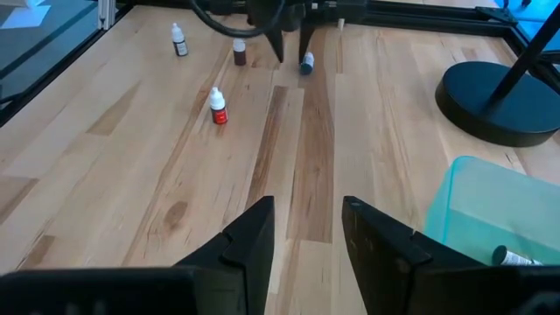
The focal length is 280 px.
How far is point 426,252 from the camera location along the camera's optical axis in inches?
2.49

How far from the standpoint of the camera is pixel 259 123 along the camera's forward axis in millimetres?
362

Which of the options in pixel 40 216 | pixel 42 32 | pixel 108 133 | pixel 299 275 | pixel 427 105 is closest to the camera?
pixel 299 275

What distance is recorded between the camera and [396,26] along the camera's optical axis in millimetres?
536

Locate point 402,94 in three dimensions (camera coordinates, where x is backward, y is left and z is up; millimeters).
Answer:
(-410, -169, 92)

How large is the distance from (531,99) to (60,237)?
1.845ft

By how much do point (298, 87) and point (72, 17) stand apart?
44.8 cm

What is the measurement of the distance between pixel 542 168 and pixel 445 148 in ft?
0.361

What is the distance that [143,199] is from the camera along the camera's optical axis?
0.286 metres

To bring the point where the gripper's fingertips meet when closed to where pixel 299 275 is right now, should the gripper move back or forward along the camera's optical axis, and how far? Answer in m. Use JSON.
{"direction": "forward", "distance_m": 0.136}

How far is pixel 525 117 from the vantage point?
1.139 ft

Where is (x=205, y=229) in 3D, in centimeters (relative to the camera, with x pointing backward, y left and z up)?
(-26.9, 7.5, -6.7)

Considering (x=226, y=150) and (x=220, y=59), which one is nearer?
(x=226, y=150)

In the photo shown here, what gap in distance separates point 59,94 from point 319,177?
14.47 inches

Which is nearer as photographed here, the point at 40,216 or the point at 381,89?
the point at 40,216

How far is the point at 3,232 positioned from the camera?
26.0 cm

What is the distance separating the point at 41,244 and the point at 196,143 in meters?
0.170

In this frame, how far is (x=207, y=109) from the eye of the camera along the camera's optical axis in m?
0.375

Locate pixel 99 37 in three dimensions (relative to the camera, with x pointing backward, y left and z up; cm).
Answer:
(-48.2, 31.8, 20.8)

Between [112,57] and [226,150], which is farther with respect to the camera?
[112,57]

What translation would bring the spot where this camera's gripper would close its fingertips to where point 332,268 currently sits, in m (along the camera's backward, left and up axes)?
(-0.141, -0.032, -0.078)

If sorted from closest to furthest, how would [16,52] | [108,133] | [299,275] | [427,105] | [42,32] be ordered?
[299,275] < [108,133] < [427,105] < [16,52] < [42,32]

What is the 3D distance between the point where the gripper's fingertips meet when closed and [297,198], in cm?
18.6

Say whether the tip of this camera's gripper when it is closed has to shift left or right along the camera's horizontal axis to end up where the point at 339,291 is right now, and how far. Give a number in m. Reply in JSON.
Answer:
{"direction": "right", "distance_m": 0.036}

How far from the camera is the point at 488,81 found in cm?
39.2

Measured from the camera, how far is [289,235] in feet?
0.879

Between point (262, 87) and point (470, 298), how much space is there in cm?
39.0
